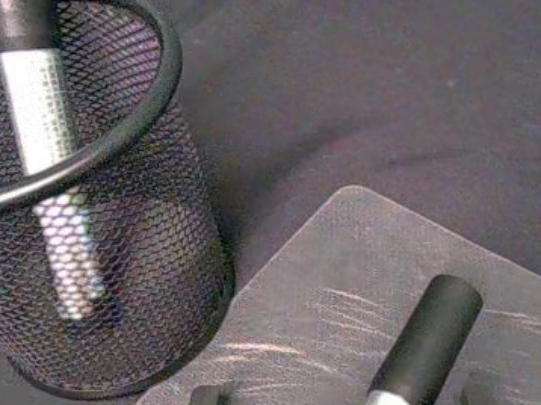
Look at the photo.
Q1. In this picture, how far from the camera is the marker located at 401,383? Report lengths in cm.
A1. 16.9 cm

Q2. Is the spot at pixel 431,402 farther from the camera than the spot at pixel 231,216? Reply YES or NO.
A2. NO

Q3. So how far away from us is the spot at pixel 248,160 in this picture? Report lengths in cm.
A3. 25.7 cm

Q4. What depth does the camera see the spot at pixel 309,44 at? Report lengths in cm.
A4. 30.8 cm

